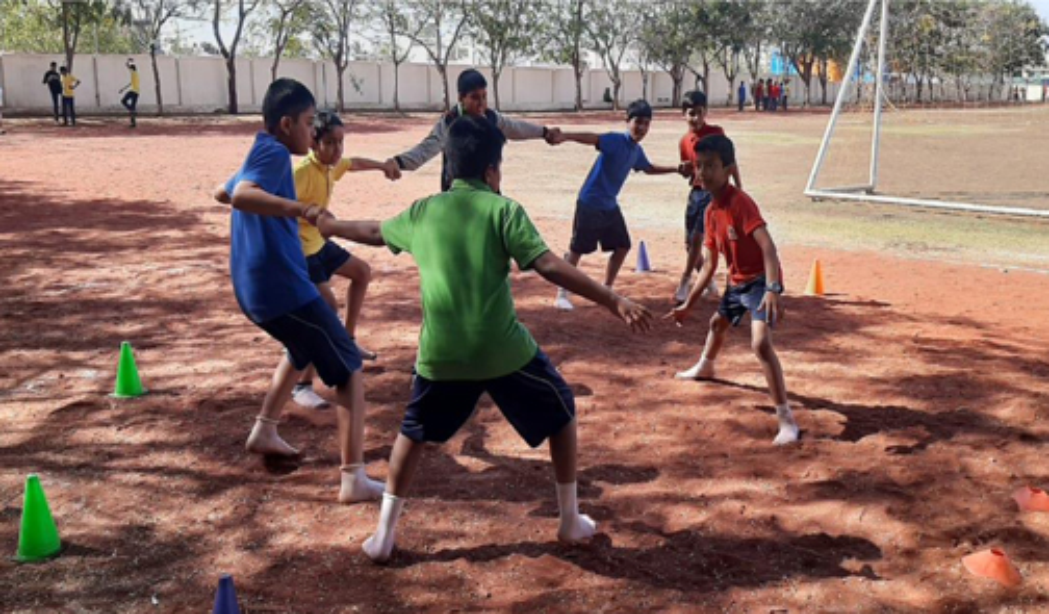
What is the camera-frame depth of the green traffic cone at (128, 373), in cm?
560.2
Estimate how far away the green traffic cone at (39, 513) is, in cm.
363.3
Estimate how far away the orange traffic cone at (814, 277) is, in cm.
852.3
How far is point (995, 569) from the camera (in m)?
3.533
